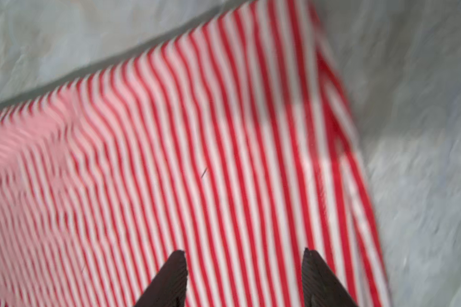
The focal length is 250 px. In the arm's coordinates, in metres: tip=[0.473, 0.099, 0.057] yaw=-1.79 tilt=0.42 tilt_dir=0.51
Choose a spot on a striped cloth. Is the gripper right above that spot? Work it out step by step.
Striped cloth: pixel (192, 150)
Going straight down, the gripper lands at: (263, 205)
Offset right in the picture: about -0.044 m
Offset up in the picture: about 0.026 m
Picture right, in the arm's axes = (cos(yaw), sin(yaw)) = (cos(-1.79), sin(-1.79)) = (-0.217, -0.976)
Picture up, in the arm's axes = (-sin(yaw), cos(yaw)) = (0.976, -0.217)
Move = offset right * picture right + offset up * picture up = -0.044 * (-0.217, -0.976) + 0.026 * (0.976, -0.217) = (0.035, 0.037) m
New position = tip + move = (0.473, 0.099) + (0.035, 0.037) = (0.508, 0.136) m
Distance to move = sqrt(0.035^2 + 0.037^2) = 0.051 m
Lined up (within 0.02 m)? 0.051 >= 0.02, so no
